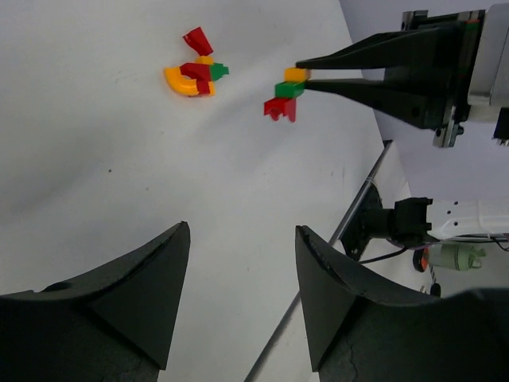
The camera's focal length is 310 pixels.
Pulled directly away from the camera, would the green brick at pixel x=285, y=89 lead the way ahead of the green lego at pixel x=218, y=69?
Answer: No.
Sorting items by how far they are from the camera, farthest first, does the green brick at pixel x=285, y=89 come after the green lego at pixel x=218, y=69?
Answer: Yes.
